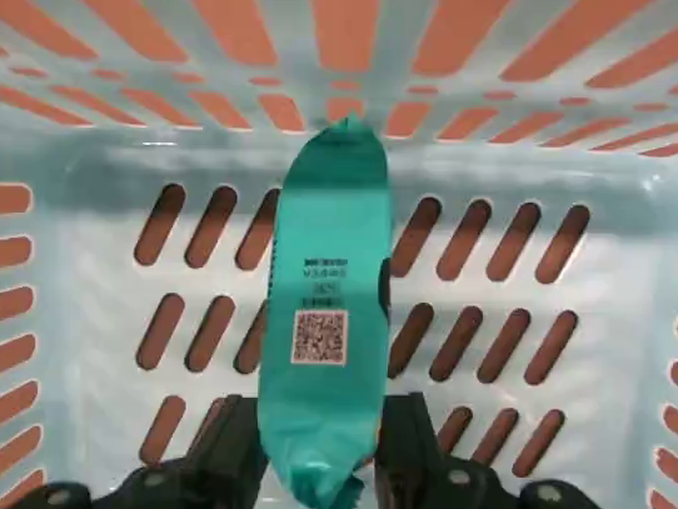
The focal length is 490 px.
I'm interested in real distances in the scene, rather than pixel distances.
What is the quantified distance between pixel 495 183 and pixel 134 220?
0.15 m

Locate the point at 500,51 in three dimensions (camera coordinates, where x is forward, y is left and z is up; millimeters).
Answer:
(89, -30, 38)

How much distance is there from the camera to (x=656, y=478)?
19.8 cm

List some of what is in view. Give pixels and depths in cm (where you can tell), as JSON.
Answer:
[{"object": "light blue basket", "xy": [104, 171], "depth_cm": 20.5}, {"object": "potato chips", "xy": [324, 333]}]

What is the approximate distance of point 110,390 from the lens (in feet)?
0.72

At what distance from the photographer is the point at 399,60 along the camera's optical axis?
9.7 centimetres

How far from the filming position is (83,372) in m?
0.22

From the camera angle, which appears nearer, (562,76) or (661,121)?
(562,76)

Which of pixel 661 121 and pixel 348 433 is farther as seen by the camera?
pixel 661 121

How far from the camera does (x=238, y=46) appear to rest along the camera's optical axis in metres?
0.10

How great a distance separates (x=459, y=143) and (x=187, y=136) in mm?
107

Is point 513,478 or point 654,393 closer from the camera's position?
point 654,393

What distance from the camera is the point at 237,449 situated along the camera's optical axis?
109 millimetres

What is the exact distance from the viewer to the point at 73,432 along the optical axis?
21.7 centimetres

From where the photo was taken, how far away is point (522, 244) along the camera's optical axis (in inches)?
8.14

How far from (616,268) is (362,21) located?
17.8cm

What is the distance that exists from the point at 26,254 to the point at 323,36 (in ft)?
0.52

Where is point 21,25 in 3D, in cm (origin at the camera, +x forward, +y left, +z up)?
(9.1, 5.8, 4.2)
